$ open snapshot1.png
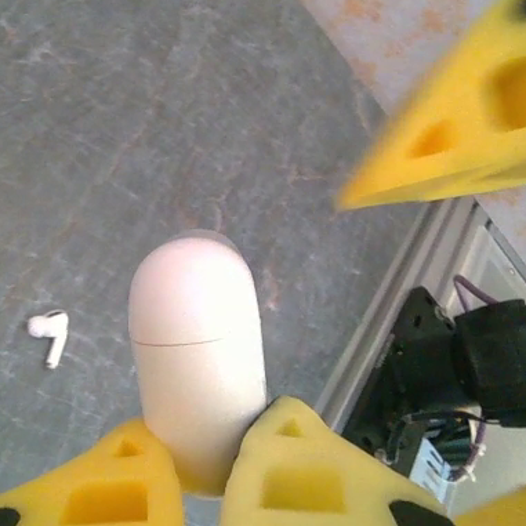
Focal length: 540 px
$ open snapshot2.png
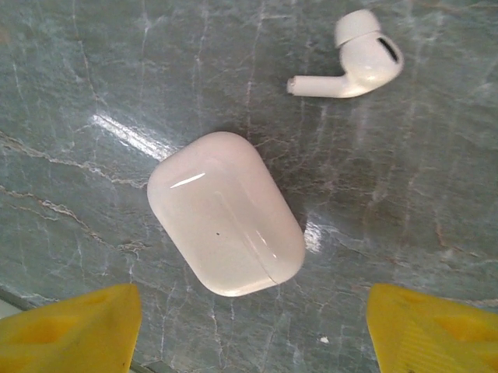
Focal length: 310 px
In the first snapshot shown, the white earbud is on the left.
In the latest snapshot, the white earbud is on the right.
